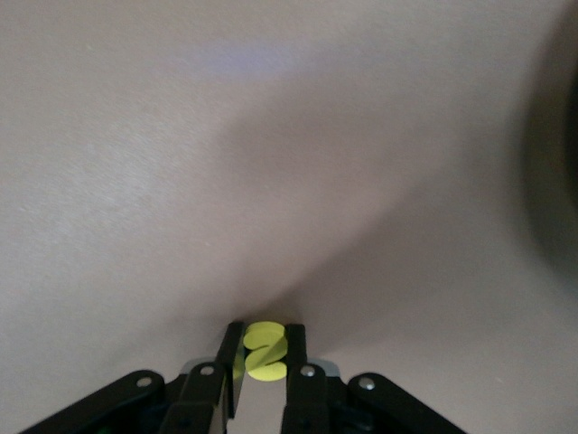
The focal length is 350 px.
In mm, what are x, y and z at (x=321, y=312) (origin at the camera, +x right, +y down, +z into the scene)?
(14, 42, 158)

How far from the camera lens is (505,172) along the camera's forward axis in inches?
5.79

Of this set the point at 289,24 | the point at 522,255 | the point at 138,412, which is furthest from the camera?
the point at 522,255

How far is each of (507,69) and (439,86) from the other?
28 mm

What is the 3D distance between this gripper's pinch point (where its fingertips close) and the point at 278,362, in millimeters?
14

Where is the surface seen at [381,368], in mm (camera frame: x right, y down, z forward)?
(43, 71, 165)

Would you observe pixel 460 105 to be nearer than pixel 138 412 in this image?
No

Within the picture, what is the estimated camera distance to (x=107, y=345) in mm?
159

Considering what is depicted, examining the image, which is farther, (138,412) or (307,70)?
(307,70)

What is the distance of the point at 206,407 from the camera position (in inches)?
3.66

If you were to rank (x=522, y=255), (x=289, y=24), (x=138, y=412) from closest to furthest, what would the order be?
1. (x=138, y=412)
2. (x=289, y=24)
3. (x=522, y=255)

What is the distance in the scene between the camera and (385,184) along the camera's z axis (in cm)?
14.7

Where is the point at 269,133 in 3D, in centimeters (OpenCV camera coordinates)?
(-0.9, -3.4, 14.2)

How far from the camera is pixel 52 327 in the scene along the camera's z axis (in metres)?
0.156

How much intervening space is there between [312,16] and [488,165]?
0.094 m

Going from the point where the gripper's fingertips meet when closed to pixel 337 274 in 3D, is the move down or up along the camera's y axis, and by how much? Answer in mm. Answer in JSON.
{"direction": "up", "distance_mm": 35}

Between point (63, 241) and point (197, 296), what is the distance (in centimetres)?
6.1

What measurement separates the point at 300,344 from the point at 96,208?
4.01 inches

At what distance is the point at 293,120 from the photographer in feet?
0.463

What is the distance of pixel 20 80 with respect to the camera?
136 millimetres

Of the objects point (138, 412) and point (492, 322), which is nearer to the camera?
point (138, 412)

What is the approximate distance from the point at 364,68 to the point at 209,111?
6.4 centimetres

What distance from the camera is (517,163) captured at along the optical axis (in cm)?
14.6

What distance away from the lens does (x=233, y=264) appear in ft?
0.500

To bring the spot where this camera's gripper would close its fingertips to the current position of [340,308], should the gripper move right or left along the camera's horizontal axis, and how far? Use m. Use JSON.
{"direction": "right", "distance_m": 0.033}

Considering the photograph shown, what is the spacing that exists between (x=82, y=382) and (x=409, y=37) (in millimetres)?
208

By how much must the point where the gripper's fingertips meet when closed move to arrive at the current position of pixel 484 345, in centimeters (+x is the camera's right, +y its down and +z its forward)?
(10.2, 0.0, 0.0)
